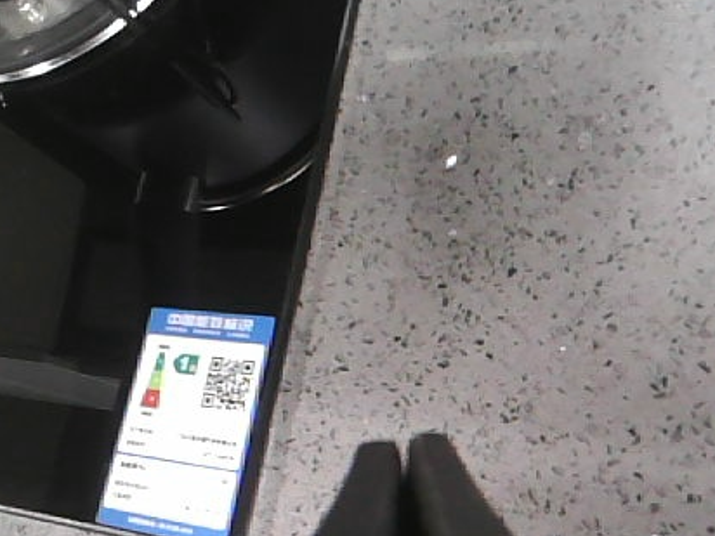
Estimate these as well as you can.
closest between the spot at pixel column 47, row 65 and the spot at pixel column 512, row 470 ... The spot at pixel column 512, row 470
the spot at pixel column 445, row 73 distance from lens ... 270 mm
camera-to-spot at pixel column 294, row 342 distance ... 260 mm
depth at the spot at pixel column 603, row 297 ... 225 mm
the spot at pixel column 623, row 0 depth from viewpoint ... 252 mm
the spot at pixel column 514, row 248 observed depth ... 241 mm
